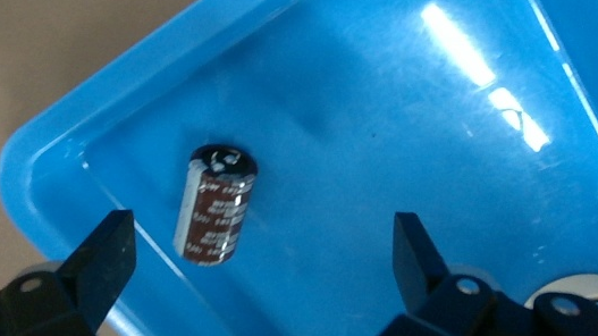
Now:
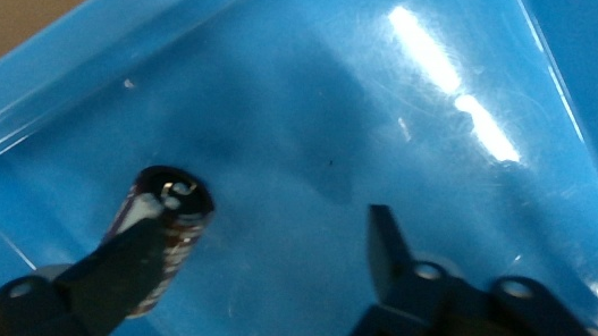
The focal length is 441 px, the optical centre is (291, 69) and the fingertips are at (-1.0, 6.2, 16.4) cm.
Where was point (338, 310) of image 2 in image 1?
[377, 264]
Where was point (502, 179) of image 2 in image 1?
[520, 148]
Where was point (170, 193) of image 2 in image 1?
[218, 161]
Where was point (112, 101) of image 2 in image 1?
[192, 89]
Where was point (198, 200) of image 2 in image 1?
[243, 165]
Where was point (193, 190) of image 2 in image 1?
[238, 158]
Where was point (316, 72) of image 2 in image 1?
[358, 60]
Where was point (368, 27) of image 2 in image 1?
[402, 22]
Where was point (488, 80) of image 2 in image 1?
[506, 62]
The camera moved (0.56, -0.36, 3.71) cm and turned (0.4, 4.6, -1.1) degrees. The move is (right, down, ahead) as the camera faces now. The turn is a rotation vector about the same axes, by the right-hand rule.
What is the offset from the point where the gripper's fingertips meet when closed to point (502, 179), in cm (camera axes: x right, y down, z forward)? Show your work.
In image 1: (520, 148)
Lens distortion: small
Without the rotation = (520, 148) rotated by (-0.4, -4.6, 1.1) degrees = (476, 152)
Disparity in y = 152 - 179 = -27 px
Pixels from centre = 152 - 69 = 83 px
Depth = (focal length * move down - pixels from centre * move ahead) / disparity = (441 * (-0.36) - 83 * 3.71) / (-27) = (-158.76 - 307.93) / (-27) = -466.69 / (-27) = 17.3 cm
Right of the camera = (x - centre x) * depth / focal length = (502 - 291) * 17.3 / 441 = 8.3 cm
Down from the camera = (y - centre y) * depth / focal length = (179 - 69) * 17.3 / 441 = 4.3 cm
From the fingertips = (right, down, depth) - fingertips = (8.3, 4.3, 17.3) - (-1.0, 6.2, 16.4) = (9.3, -1.9, 0.9) cm
Between the fingers? no
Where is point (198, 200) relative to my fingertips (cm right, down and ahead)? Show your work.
In image 1: (243, 165)
Lens distortion: small
Without the rotation = (243, 165) rotated by (-0.4, -4.6, 1.1) degrees = (205, 168)
Disparity in y = 168 - 200 = -32 px
Pixels from centre = 168 - 69 = 99 px
Depth = (focal length * move down - pixels from centre * move ahead) / disparity = (441 * (-0.36) - 99 * 3.71) / (-32) = (-158.76 - 367.29) / (-32) = -526.05 / (-32) = 16.4 cm
Right of the camera = (x - centre x) * depth / focal length = (198 - 291) * 16.4 / 441 = -3.5 cm
Down from the camera = (y - centre y) * depth / focal length = (200 - 69) * 16.4 / 441 = 4.9 cm
From the fingertips = (right, down, depth) - fingertips = (-3.5, 4.9, 16.4) - (-1.0, 6.2, 16.4) = (-2.5, -1.3, 0.0) cm
Between the fingers? maybe
